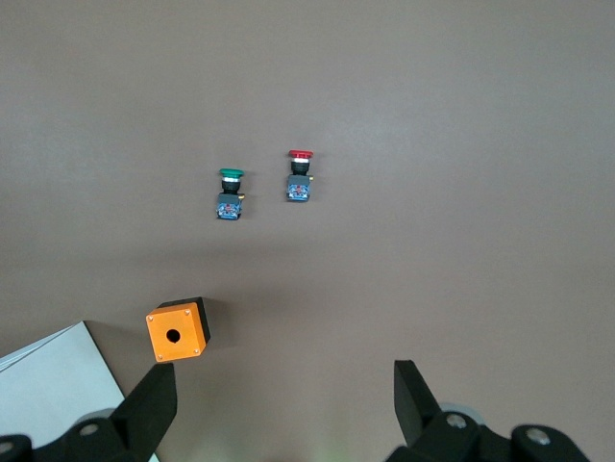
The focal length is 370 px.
What distance is the spot at pixel [258, 248] from the camera at? Report lengths in centimetres.
=> 62.0
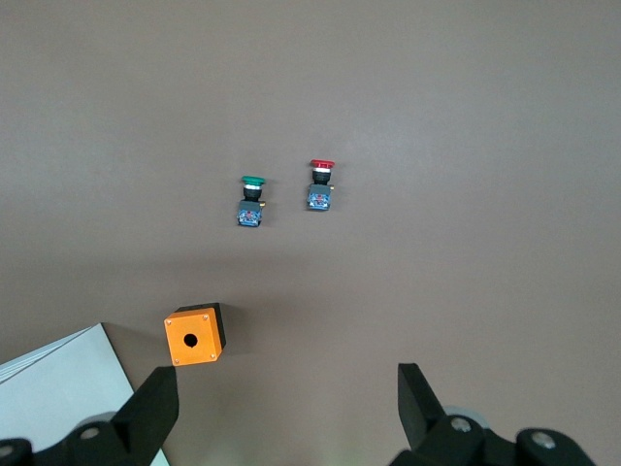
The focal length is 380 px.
What distance is the spot at pixel [276, 390] from the camera at? Report lengths in centimetres.
=> 65.8
